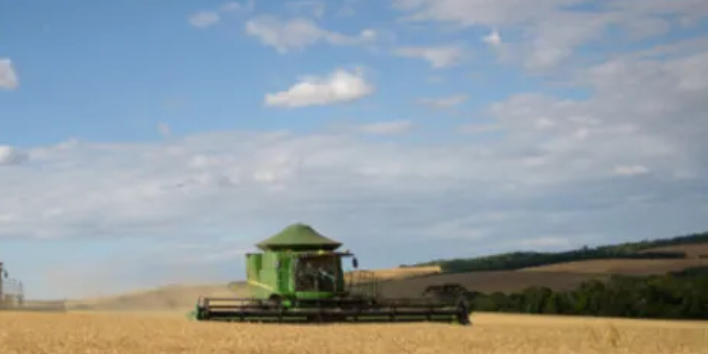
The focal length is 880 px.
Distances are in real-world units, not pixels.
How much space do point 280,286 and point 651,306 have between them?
15977 millimetres

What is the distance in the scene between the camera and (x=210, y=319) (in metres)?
39.3

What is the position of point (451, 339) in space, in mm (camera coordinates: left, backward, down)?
(-2399, -22869, 4126)

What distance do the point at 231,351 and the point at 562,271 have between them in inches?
1812

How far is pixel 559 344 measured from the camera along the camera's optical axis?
16.4 m

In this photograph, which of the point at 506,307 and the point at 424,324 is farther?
the point at 506,307

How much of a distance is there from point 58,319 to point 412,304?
16.9 m

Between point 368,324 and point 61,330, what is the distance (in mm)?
15972

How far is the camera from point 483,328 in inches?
1186

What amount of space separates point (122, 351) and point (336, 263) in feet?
87.7

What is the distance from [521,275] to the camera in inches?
2411

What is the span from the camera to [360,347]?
1892cm

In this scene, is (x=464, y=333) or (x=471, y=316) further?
(x=471, y=316)

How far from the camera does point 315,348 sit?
59.4ft

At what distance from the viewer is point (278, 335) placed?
1028 inches

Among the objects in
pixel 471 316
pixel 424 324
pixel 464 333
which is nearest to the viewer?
pixel 464 333

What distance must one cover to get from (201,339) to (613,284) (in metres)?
28.2

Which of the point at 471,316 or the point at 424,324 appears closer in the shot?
the point at 424,324

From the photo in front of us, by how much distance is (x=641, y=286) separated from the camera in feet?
137

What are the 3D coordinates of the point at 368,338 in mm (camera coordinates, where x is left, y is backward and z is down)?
(-340, -23757, 4305)

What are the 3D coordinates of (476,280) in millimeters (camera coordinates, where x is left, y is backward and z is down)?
(-8057, -61912, 7079)

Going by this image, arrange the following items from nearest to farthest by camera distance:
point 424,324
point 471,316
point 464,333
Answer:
point 464,333 → point 424,324 → point 471,316

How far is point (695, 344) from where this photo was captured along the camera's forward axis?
10.2 metres
